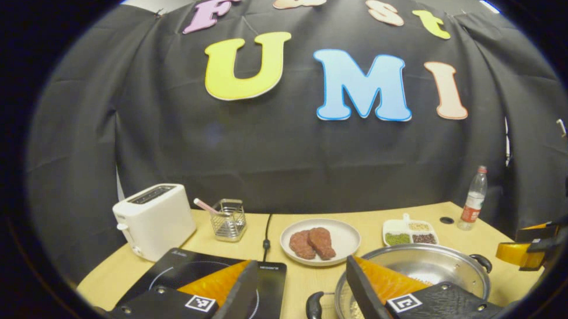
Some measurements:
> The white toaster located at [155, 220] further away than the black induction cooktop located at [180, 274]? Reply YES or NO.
YES.
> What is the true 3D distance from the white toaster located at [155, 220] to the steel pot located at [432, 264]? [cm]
65.4 centimetres.
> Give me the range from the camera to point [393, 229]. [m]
0.456 metres.
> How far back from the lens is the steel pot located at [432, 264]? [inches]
9.2 inches.
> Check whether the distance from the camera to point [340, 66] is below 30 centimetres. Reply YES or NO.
NO.
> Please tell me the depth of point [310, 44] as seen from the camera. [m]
0.596 metres.
